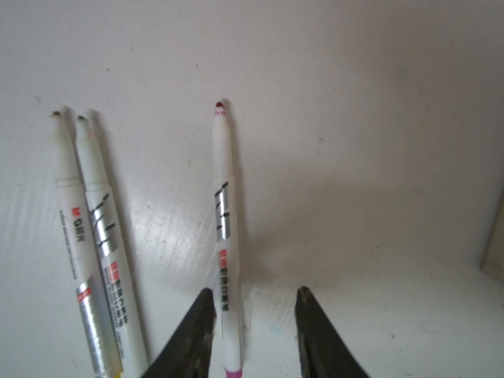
What is the two-direction offset between the gripper axis and the pink-ended pen seen at 225,223 in centimeters? No need to be exact. Just the number. Positive means left and down.
[1, -2]
